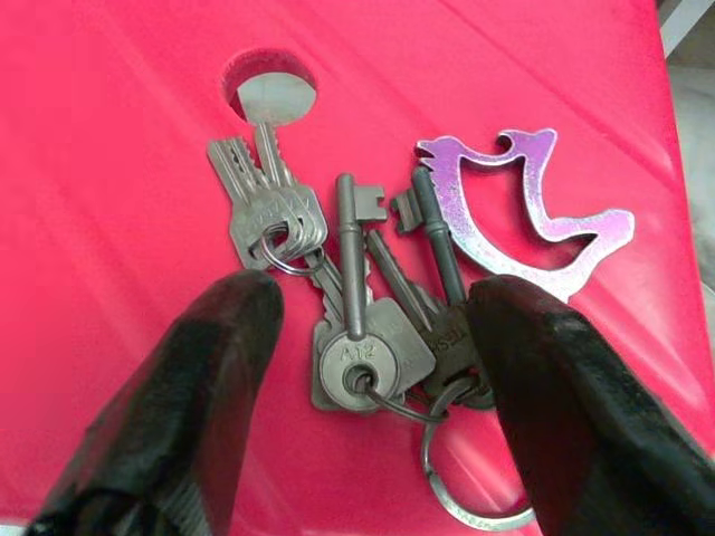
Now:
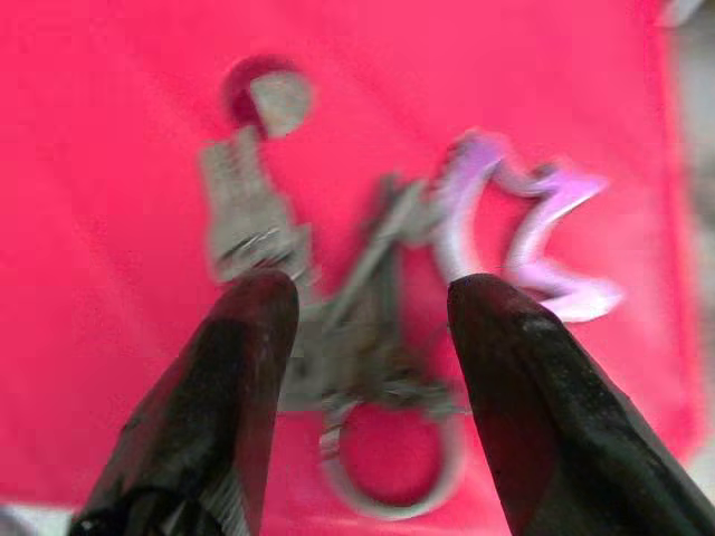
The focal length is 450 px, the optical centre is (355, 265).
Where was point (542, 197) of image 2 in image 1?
moved
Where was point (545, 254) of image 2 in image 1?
moved
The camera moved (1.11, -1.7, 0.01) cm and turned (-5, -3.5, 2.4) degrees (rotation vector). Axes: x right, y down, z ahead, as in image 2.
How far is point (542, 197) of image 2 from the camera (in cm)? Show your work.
In image 1: it moved, so can't triangulate
Depth by eye ≈ 12.5 cm
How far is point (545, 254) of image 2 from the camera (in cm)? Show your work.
In image 1: it moved, so can't triangulate
Depth by eye ≈ 12.3 cm
